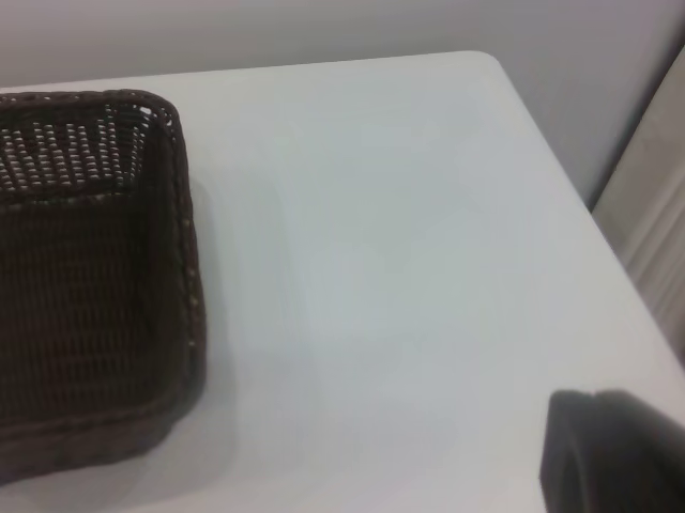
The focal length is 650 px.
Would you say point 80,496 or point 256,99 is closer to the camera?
point 80,496

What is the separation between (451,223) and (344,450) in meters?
0.222

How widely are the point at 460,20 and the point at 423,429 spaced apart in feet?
1.594

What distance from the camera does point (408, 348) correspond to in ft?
1.555

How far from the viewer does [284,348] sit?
47.1 cm

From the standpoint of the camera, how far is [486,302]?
50.2cm

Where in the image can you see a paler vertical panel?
[655,204]

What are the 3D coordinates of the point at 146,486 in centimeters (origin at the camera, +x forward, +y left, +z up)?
(40.7, 11.8, -14.0)

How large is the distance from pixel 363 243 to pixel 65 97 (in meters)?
0.254

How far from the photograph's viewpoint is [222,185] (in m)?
0.572

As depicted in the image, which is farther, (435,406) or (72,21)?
(72,21)

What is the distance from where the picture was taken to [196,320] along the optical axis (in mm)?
387

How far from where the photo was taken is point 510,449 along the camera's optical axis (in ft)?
1.405

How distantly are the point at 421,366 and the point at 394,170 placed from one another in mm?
203

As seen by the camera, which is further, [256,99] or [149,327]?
[256,99]

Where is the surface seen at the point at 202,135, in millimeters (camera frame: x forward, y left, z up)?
(613, 126, 119)

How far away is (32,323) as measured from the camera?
0.472 m

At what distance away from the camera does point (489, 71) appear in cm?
68.9
